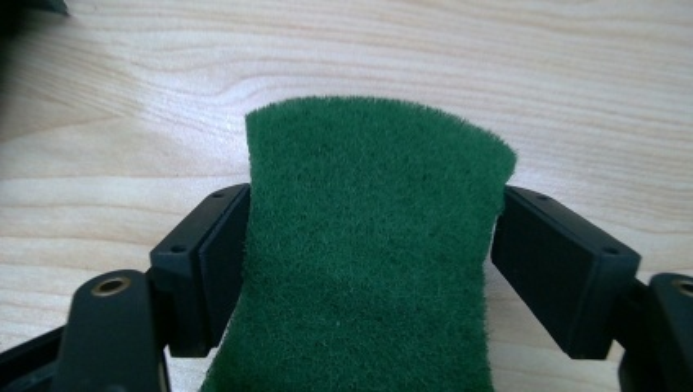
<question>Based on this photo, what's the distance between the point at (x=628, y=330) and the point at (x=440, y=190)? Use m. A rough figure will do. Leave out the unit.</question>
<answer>0.04</answer>
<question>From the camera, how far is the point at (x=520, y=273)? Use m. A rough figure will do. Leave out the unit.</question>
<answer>0.09</answer>
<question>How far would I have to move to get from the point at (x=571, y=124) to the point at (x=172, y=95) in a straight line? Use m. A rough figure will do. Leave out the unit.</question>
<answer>0.15</answer>
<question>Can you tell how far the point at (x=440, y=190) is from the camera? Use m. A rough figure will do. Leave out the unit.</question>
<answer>0.09</answer>
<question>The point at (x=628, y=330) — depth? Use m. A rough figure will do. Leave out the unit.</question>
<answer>0.06</answer>
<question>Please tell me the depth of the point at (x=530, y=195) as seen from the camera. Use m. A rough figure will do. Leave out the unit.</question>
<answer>0.09</answer>
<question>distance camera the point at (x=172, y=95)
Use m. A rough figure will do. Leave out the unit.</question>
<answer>0.13</answer>
